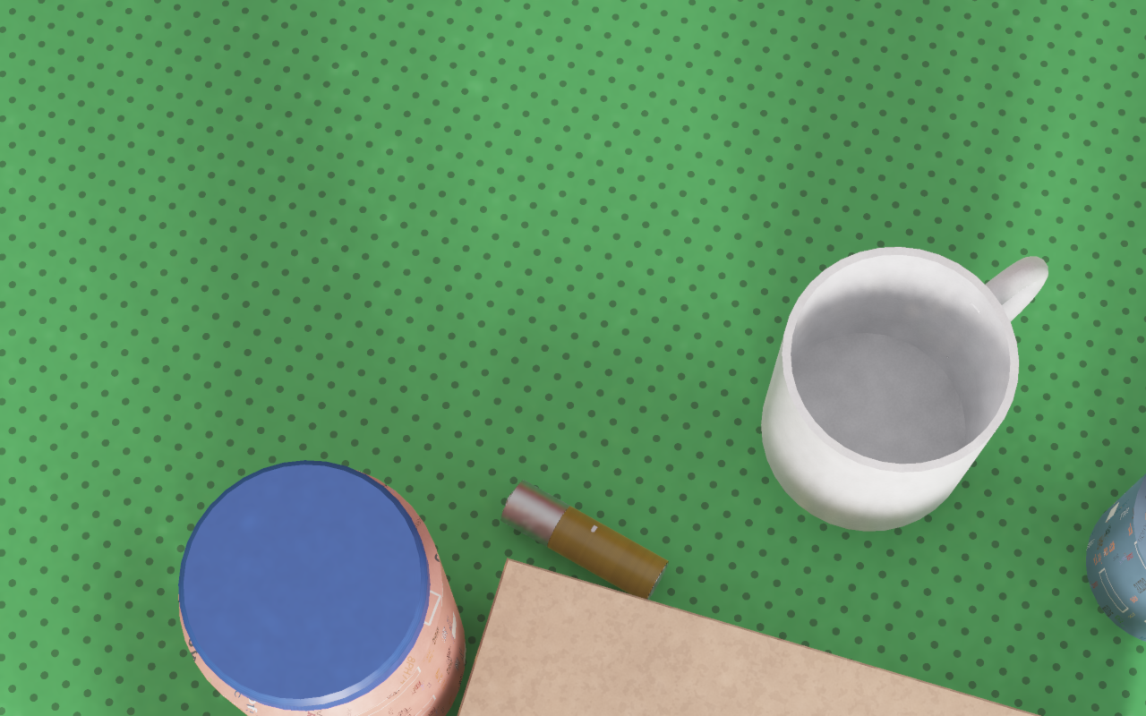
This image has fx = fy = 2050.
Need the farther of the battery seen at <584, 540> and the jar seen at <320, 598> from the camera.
the battery
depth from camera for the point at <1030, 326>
approximately 32.4 in
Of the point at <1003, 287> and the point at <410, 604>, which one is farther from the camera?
the point at <1003, 287>
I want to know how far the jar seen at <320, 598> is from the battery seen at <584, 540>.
approximately 6.4 in
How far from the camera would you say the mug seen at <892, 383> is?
approximately 32.0 in
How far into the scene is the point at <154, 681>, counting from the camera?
approximately 30.9 in
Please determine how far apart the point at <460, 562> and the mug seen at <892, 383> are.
approximately 7.3 in
